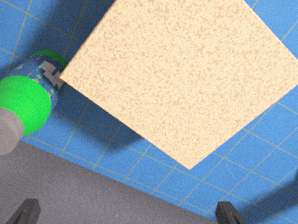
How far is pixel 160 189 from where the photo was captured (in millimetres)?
354

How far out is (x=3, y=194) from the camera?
5.279 feet

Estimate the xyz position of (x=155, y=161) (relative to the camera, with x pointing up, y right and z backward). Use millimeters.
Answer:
(-65, 7, -328)

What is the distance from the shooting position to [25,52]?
247 millimetres

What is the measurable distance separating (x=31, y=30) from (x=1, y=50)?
40 millimetres

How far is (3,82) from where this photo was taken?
0.174m

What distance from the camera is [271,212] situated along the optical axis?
0.387 m

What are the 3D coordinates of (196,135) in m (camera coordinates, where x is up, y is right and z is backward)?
(-0.020, 0.039, -0.211)

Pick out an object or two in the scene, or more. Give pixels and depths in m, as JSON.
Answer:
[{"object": "box", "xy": [182, 57], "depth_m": 0.177}, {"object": "bottle", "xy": [20, 103], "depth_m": 0.167}]

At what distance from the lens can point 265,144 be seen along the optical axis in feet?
1.062

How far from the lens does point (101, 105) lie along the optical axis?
0.628 ft

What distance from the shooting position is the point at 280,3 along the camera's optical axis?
242 mm
